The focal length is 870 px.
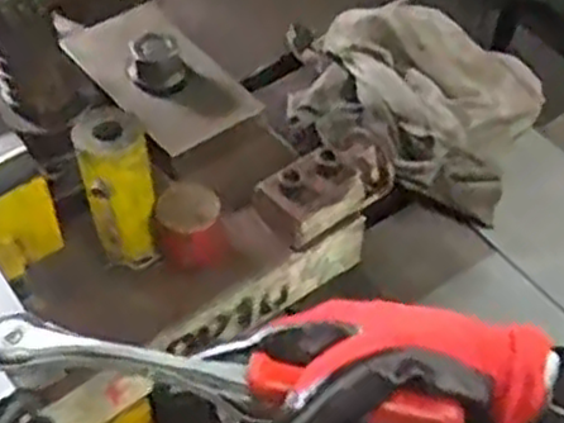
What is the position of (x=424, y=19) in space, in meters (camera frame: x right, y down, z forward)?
(0.138, -0.183, 0.861)

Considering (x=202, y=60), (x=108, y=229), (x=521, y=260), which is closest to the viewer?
(x=108, y=229)

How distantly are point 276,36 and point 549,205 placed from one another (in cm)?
34.3

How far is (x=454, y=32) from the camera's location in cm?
86.4

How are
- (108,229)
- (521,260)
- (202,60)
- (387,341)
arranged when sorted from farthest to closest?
(521,260) → (202,60) → (108,229) → (387,341)

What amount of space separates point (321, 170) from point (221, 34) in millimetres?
414

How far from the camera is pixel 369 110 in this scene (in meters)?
0.817

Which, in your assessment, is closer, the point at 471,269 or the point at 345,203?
the point at 345,203

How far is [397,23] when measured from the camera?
2.756 feet

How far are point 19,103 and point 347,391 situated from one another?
0.334 metres

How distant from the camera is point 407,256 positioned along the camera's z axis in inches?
30.24

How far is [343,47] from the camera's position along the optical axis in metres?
0.832

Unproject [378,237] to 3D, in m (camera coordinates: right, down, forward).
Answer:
(0.086, 0.023, 0.774)

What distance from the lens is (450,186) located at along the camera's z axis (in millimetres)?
764

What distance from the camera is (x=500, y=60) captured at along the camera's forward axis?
848 mm

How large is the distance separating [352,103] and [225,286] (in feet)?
1.052

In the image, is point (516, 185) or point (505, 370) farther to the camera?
point (516, 185)

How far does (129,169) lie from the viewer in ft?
1.702

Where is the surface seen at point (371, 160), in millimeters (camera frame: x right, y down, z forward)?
(61, -34, 595)

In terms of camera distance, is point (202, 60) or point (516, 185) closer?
point (202, 60)

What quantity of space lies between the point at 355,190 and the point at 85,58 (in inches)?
9.48

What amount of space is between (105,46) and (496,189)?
351mm

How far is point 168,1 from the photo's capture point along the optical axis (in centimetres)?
95.6
